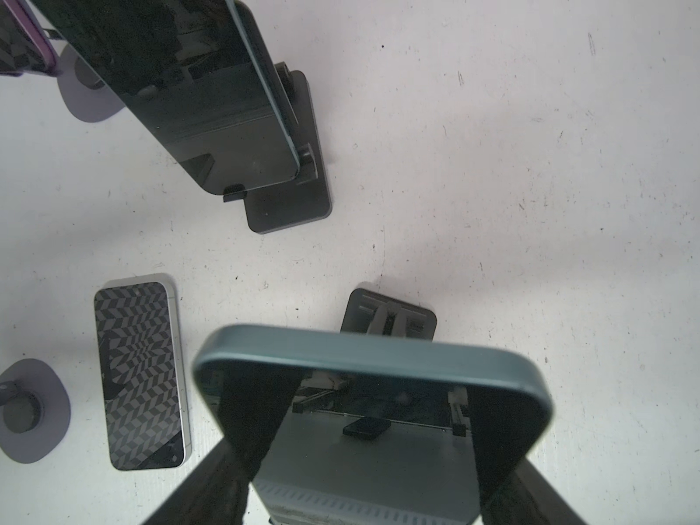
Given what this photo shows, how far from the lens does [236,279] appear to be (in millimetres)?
255

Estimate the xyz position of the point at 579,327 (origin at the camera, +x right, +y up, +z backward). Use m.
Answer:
(0.171, -0.045, -0.211)

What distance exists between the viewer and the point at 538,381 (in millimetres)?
53

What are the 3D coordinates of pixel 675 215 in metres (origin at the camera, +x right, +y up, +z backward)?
(0.238, 0.033, -0.207)

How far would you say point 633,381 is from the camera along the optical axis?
0.203 meters

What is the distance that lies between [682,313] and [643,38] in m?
0.197

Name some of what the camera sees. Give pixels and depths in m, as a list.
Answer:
- teal phone (363, 359): 0.058 m

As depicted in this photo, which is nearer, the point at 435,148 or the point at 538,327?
the point at 538,327

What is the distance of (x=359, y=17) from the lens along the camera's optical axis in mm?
259

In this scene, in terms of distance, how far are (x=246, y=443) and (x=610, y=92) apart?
317mm

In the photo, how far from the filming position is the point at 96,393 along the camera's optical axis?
10.49 inches

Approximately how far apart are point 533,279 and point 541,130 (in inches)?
4.32

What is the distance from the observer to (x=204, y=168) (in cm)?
19.6

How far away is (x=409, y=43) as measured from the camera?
0.250 meters

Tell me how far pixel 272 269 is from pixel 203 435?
0.147 meters

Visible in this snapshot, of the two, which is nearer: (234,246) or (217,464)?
(217,464)

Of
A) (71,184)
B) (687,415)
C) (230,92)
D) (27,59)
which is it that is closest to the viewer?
(230,92)

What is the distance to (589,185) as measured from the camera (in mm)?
219
